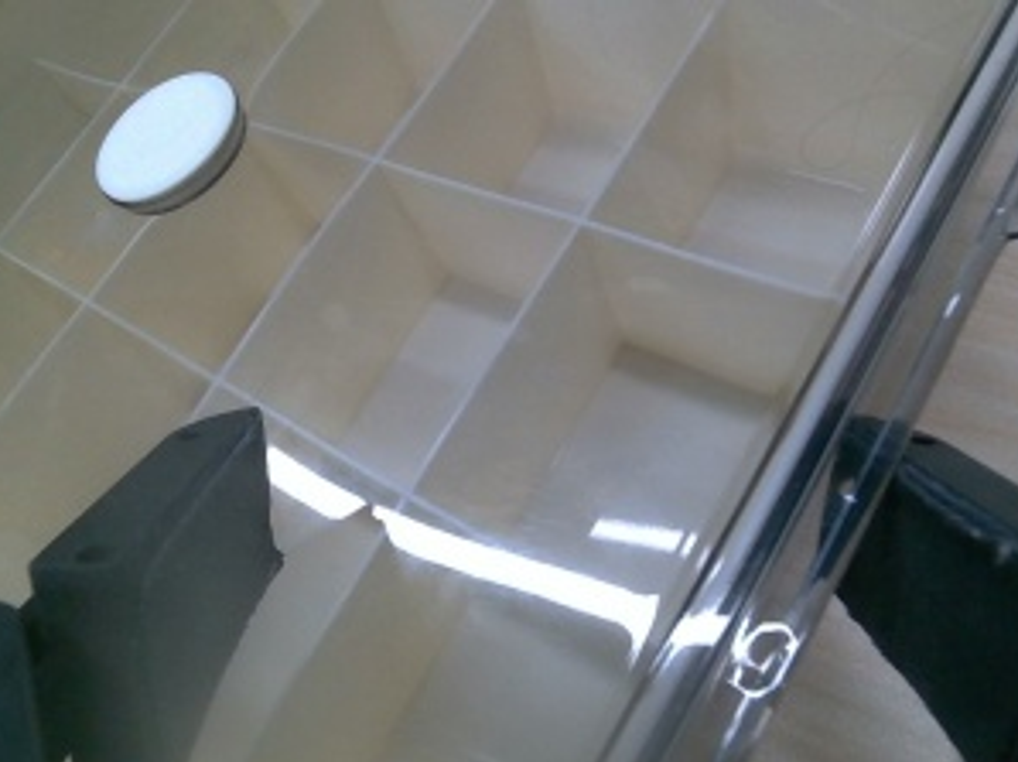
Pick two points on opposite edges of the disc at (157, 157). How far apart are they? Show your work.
True size ≈ 3.4 cm
Opposite edges: (113, 202), (231, 84)
Size in the image = sqrt((231 - 113)^2 + (202 - 84)^2) = 167 px
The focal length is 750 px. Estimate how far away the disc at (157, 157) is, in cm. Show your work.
Distance from the camera = focal length * true size / size in the image = 750 * 3.4 / 167 = 15.3 cm
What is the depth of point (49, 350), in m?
0.186
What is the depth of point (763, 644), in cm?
8.4
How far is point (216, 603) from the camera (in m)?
0.080
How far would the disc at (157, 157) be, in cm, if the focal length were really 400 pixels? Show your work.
Distance from the camera = focal length * true size / size in the image = 400 * 3.4 / 167 = 8.1 cm
